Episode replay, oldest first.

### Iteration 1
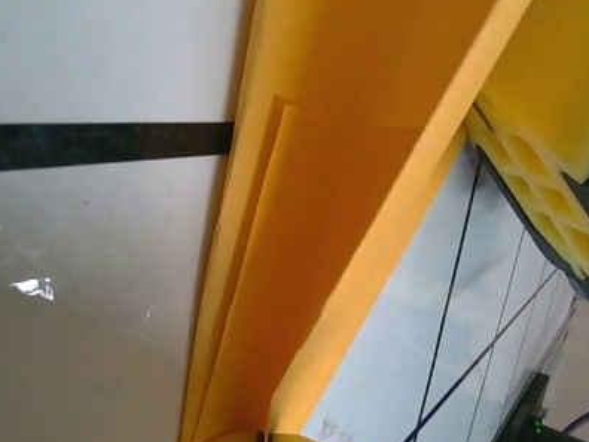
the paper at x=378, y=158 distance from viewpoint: 0.076 m

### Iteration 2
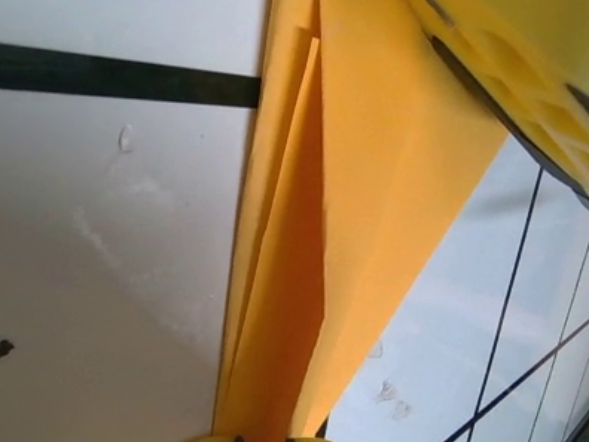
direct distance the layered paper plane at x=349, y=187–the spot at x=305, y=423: 0.042 m

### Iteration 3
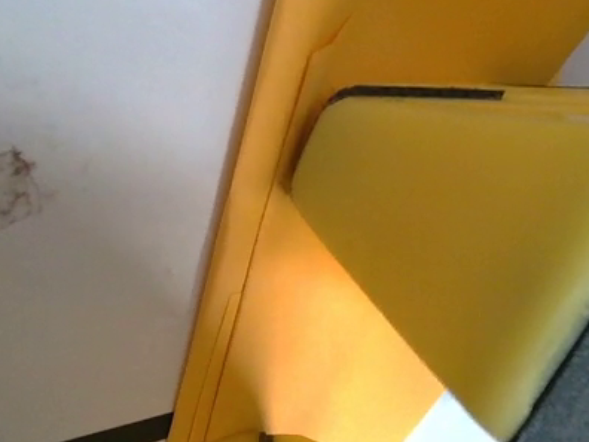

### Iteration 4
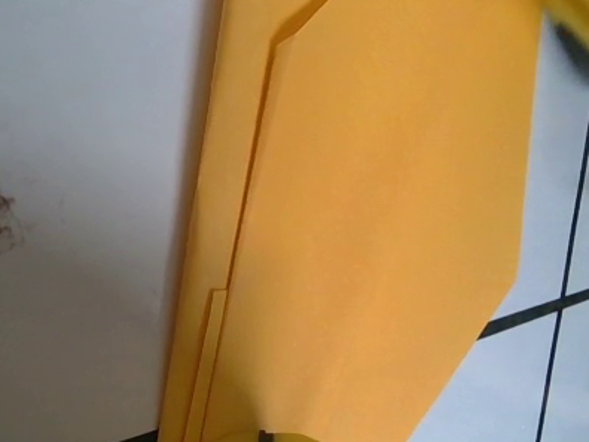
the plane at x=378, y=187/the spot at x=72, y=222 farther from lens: the plane at x=378, y=187
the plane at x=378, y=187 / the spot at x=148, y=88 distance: 0.046 m
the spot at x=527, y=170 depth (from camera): 0.146 m
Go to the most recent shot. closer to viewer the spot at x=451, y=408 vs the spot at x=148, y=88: the spot at x=148, y=88
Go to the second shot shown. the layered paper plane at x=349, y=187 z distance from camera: 0.095 m
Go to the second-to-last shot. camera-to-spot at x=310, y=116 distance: 0.081 m
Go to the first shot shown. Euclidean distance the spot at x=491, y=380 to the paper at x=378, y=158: 0.269 m
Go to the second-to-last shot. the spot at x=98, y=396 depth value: 0.069 m
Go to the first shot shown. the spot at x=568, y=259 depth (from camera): 0.141 m
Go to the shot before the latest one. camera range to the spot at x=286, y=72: 0.076 m
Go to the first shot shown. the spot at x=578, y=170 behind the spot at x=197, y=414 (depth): 0.022 m
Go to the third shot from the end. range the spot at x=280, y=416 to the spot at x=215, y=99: 0.051 m
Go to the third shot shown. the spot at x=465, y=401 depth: 0.062 m
